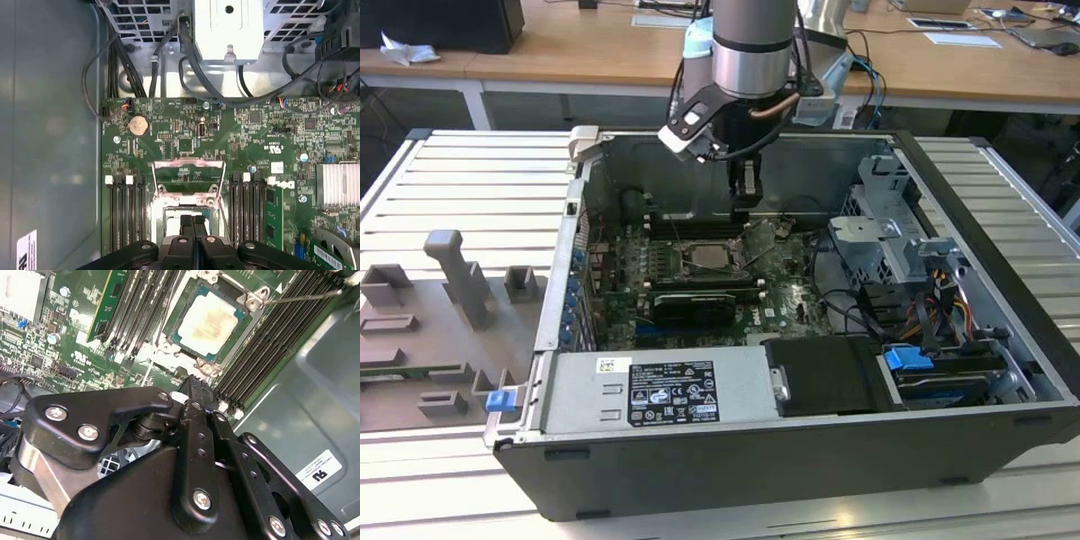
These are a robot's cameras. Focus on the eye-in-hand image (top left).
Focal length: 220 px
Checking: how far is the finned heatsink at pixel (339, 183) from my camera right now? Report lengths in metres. 0.221 m
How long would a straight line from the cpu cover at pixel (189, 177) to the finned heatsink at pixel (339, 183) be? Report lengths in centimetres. 15.1 cm
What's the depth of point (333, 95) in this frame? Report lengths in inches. 9.0 in
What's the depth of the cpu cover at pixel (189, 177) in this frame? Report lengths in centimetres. 23.4 cm
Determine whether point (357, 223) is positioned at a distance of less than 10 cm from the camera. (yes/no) no
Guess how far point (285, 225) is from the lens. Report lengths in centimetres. 23.1 cm
